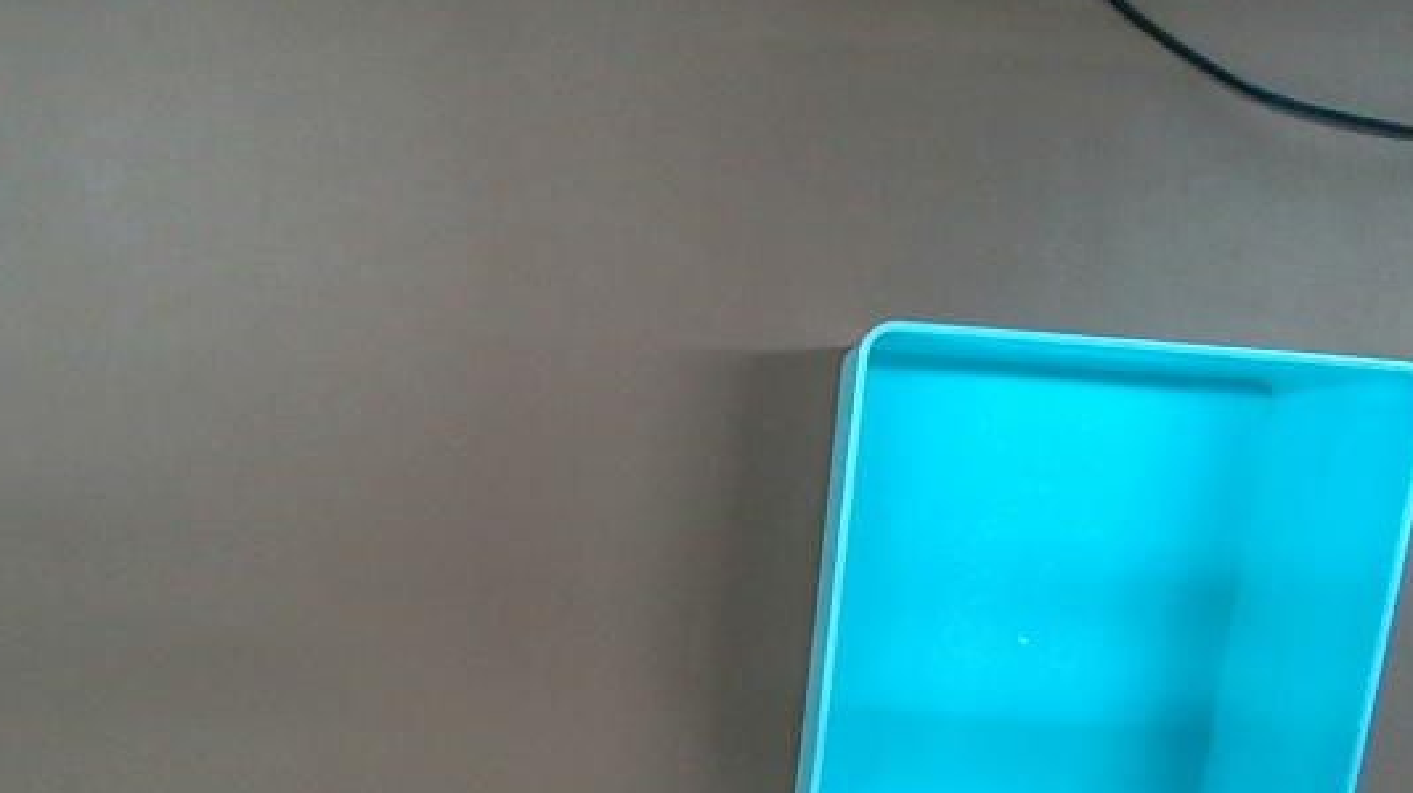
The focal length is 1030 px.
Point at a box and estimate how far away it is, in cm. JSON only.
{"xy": [1088, 680], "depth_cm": 55.0}
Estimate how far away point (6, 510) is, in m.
0.55
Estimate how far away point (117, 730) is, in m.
0.57
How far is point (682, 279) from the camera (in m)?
0.52
